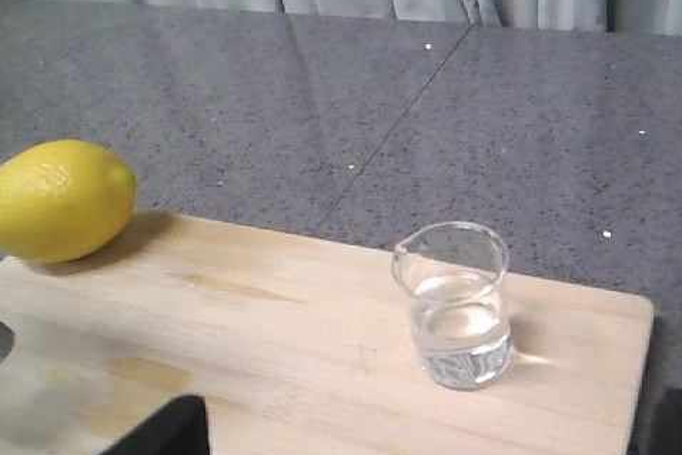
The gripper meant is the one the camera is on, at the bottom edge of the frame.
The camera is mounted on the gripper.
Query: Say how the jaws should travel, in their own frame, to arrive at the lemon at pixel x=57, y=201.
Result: Go 7.8 inches left, 1.4 inches down and 10.4 inches forward.
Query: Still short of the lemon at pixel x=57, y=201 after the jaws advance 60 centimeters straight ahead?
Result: Nope.
